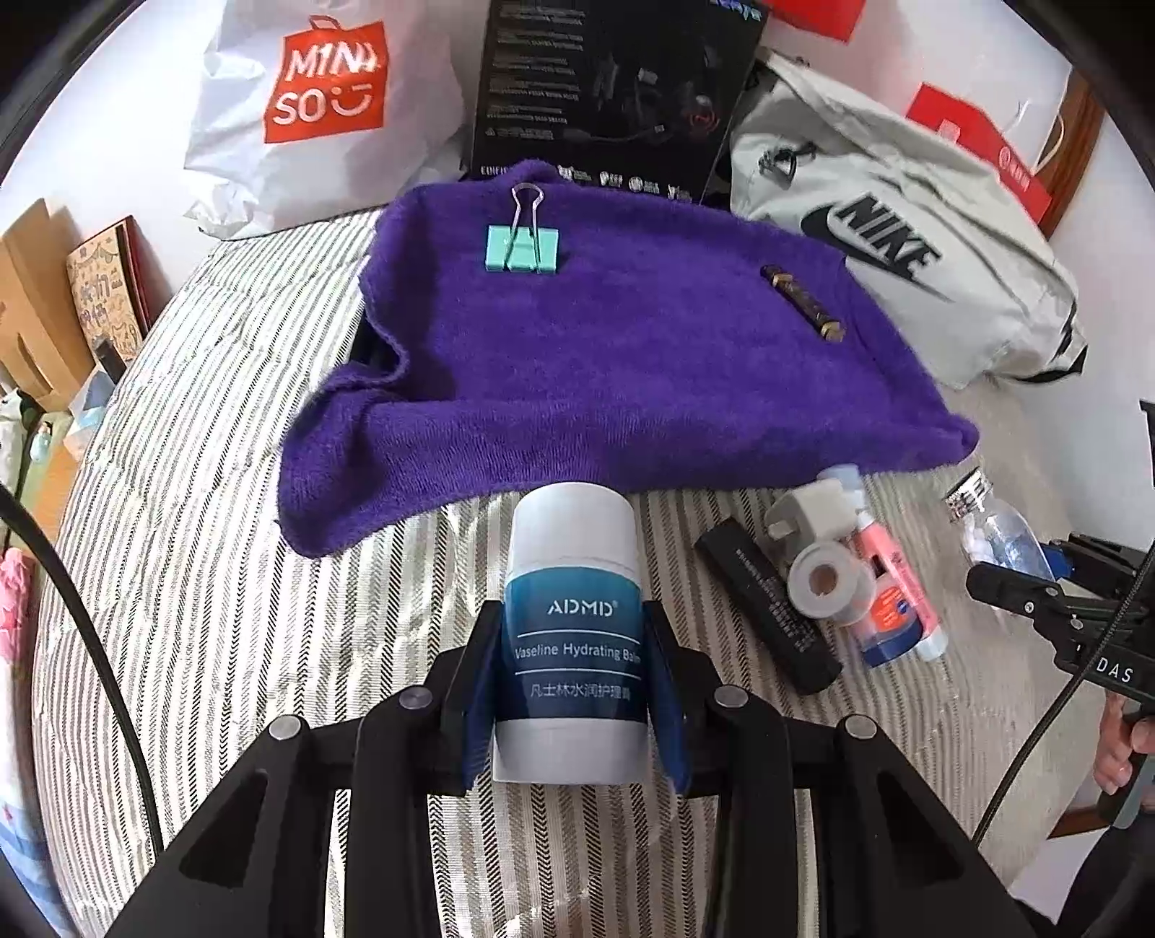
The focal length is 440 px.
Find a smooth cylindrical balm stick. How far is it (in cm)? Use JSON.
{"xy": [572, 636], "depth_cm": 9.2}
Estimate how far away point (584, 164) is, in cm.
29.7
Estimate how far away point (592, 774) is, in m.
0.08
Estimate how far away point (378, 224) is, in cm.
21.9
